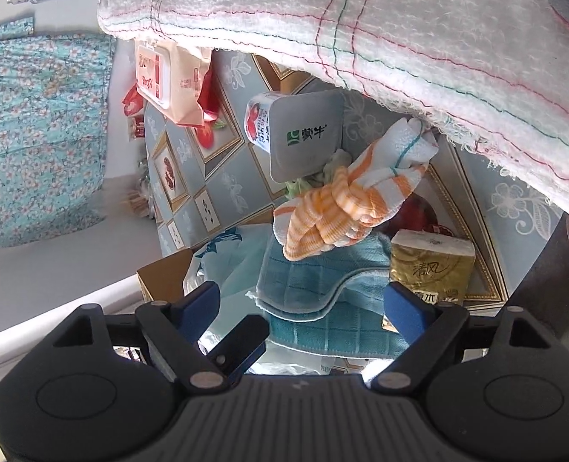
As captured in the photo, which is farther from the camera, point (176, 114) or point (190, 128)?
point (190, 128)

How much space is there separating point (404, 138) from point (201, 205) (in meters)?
0.385

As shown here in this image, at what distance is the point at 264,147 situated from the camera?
235mm

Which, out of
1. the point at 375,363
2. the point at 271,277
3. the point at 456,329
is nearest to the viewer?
the point at 456,329

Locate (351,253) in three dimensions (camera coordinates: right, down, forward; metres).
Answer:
(0.049, 0.017, 0.235)

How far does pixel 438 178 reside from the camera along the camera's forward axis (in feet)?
0.601

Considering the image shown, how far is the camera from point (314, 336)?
0.864ft

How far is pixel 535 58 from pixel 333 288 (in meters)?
0.206

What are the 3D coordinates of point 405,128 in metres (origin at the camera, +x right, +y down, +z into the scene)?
(0.065, -0.055, 0.158)

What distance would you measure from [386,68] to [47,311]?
6.238ft

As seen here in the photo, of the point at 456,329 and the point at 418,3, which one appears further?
the point at 418,3

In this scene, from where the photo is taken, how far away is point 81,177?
165.4 cm

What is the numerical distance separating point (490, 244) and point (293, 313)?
0.148 metres

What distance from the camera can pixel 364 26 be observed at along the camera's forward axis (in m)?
0.132

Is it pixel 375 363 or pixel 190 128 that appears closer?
pixel 375 363

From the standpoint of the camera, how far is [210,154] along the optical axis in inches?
16.23

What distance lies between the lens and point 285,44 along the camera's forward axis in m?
0.173

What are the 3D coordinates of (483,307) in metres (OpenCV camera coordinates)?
(0.136, 0.055, 0.185)

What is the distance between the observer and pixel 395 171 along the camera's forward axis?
16.5 centimetres

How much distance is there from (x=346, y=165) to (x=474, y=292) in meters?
0.132

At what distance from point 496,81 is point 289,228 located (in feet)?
0.493

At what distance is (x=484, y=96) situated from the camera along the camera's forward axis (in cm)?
10.8

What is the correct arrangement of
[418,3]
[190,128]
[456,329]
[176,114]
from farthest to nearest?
[190,128] > [176,114] > [418,3] > [456,329]
